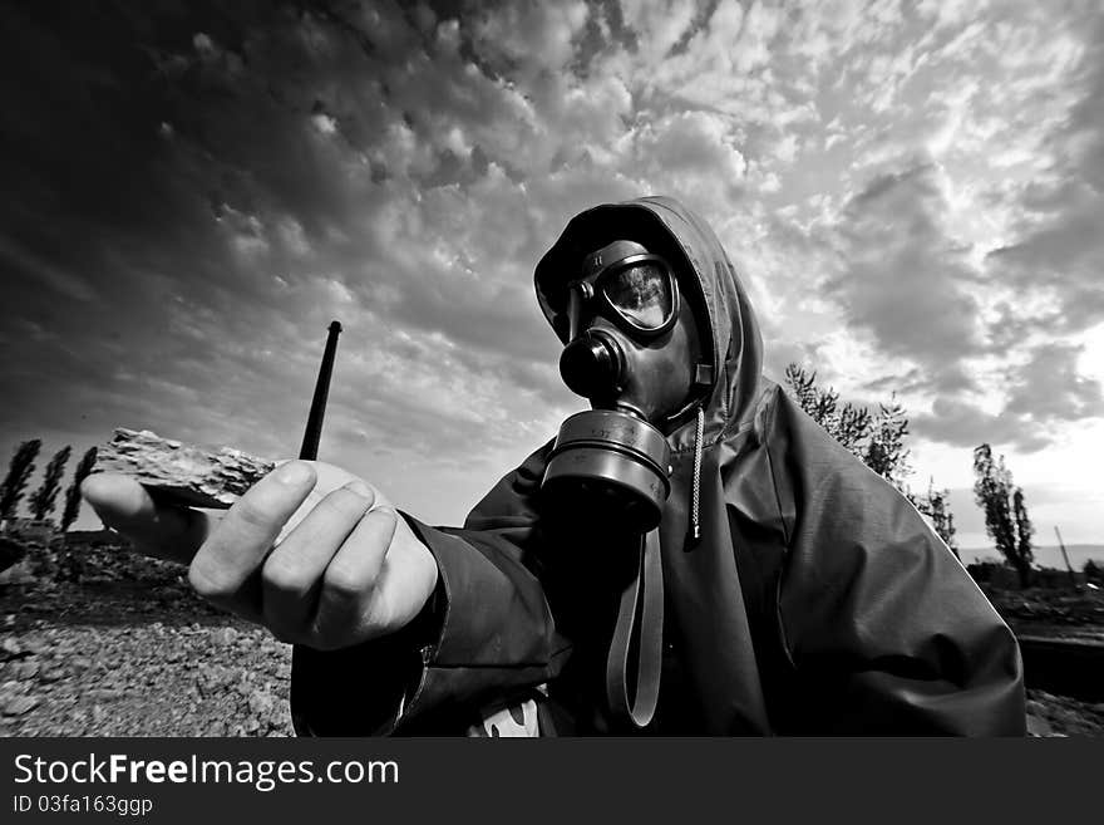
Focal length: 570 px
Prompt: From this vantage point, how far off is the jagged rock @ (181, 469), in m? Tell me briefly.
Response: The jagged rock @ (181, 469) is at a depth of 0.35 meters.

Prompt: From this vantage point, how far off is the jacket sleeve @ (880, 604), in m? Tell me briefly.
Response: The jacket sleeve @ (880, 604) is at a depth of 0.46 meters.

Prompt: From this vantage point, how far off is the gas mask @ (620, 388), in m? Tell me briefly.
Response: The gas mask @ (620, 388) is at a depth of 0.66 meters.

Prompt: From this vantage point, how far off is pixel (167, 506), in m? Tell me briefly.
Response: Pixel (167, 506) is at a depth of 0.31 meters.

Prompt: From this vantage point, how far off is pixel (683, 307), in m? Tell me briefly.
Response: Pixel (683, 307) is at a depth of 0.73 meters.

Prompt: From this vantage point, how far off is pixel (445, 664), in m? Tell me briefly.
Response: Pixel (445, 664) is at a depth of 0.40 meters.

